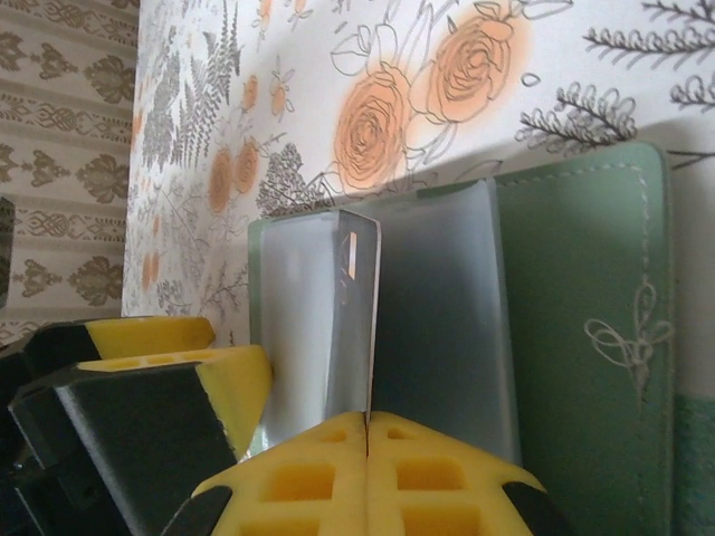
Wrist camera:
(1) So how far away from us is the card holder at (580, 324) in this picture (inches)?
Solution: 3 in.
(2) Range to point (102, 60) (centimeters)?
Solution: 60 cm.
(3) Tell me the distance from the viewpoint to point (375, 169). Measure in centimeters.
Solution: 14 cm.
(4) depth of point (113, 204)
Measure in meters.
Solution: 0.60 m.
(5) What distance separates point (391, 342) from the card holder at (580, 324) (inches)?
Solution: 2 in.
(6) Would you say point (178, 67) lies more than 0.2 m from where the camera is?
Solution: Yes.
